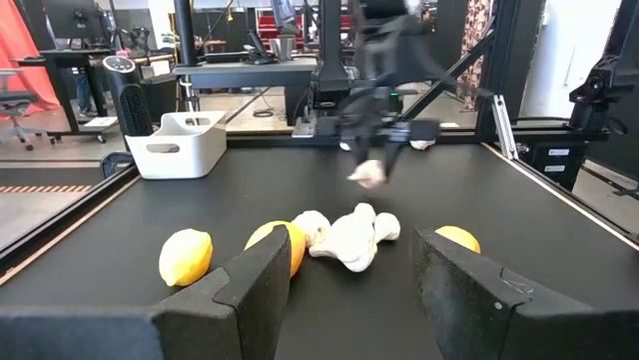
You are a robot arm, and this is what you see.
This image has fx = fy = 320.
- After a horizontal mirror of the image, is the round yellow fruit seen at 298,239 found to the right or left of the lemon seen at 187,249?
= left
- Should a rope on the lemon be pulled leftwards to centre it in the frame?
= no
